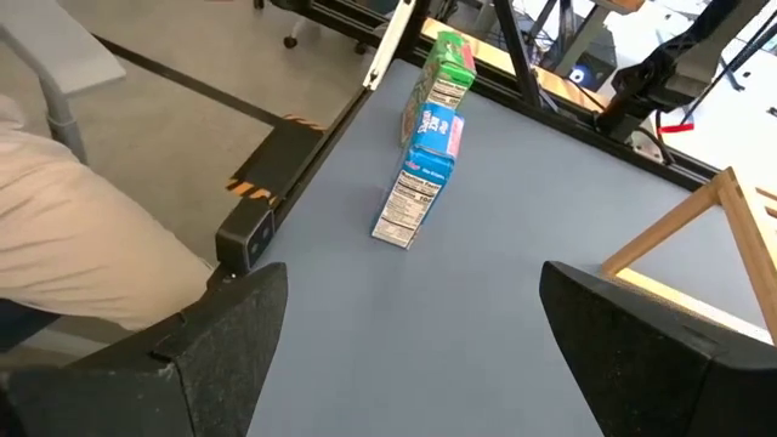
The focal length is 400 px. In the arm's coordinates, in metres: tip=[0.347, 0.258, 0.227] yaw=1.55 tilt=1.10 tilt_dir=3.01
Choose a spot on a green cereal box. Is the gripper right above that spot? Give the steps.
Green cereal box: pixel (446, 79)
Where the gripper would land: below the image
Error right in the image ≈ 0.077 m
Error up in the image ≈ 0.330 m
Image right, in the arm's axes = (cos(yaw), sin(yaw)) = (cos(1.55), sin(1.55)) = (0.021, 1.000)
Image up, in the arm's axes = (-sin(yaw), cos(yaw)) = (-1.000, 0.021)
Move = error right × image right + error up × image up = 0.077 × (0.021, 1.000) + 0.330 × (-1.000, 0.021) = (-0.328, 0.084) m
New position = tip + move = (0.347, 0.258) + (-0.328, 0.084) = (0.019, 0.342) m
Distance to move = √((-0.328)² + 0.084²) = 0.339 m
Lined up (within 0.02 m)? 0.339 ≥ 0.02, so no
